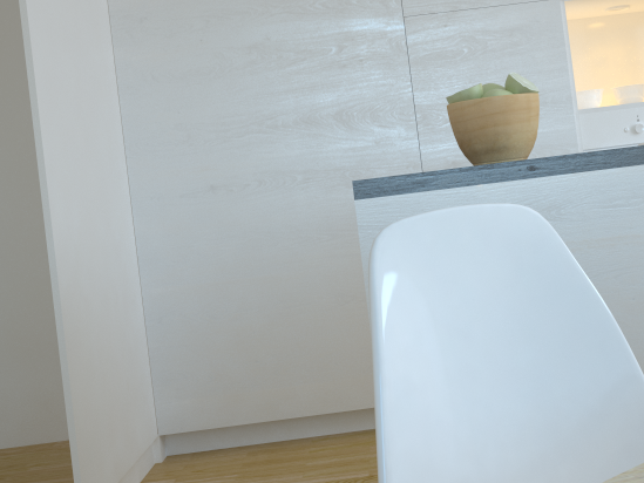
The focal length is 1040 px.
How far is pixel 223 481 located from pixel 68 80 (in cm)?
143

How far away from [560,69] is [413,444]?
2962 millimetres

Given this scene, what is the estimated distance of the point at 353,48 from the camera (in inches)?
153

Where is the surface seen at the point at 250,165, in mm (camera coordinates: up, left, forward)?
(286, 268, 3934)

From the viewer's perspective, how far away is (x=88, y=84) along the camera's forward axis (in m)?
3.54

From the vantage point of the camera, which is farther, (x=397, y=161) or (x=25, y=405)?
(x=25, y=405)

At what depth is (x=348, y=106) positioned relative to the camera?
12.8 feet

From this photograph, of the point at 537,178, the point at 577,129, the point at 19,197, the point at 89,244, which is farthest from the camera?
the point at 19,197

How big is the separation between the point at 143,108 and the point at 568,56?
1621 mm

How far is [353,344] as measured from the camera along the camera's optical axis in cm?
395

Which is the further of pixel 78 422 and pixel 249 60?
pixel 249 60

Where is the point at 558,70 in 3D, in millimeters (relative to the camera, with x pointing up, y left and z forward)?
(646, -899, 3852)

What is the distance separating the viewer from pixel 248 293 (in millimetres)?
3963

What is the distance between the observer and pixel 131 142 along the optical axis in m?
3.95

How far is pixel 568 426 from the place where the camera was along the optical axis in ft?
4.08

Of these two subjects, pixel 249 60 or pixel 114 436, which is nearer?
pixel 114 436

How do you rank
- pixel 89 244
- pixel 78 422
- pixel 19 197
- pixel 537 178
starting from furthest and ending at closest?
pixel 19 197, pixel 89 244, pixel 78 422, pixel 537 178

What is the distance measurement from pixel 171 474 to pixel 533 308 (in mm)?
2770

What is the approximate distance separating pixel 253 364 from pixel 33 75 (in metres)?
1.47

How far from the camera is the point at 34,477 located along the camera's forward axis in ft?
13.3

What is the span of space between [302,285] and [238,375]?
410mm

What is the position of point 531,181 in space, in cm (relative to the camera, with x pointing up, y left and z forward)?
(12, -43, 210)

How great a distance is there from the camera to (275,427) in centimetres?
408
